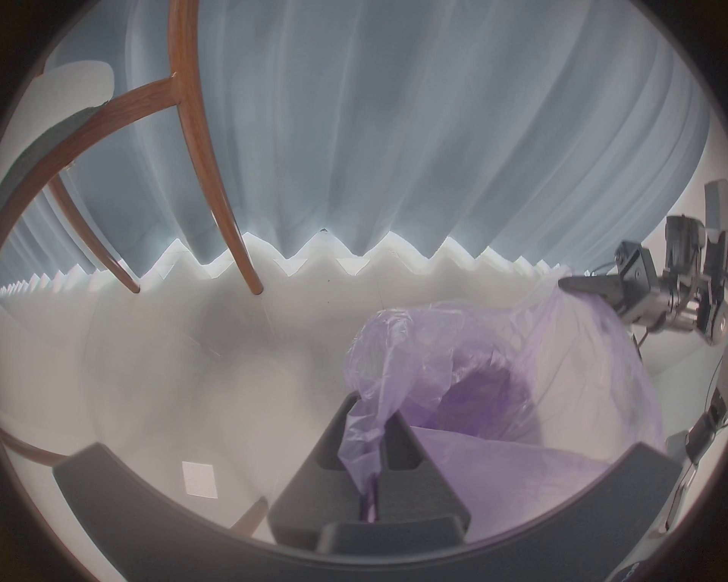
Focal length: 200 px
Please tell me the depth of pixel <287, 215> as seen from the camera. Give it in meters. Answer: It's about 0.363 m away.
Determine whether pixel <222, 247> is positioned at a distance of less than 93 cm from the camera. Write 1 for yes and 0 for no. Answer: 1
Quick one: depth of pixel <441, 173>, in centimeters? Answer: 38.3 cm from the camera.
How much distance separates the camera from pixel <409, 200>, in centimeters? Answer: Around 46.9 cm.
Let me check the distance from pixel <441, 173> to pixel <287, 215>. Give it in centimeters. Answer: Close to 34.4 cm.
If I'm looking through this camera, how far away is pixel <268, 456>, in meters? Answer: 0.265 m or so.
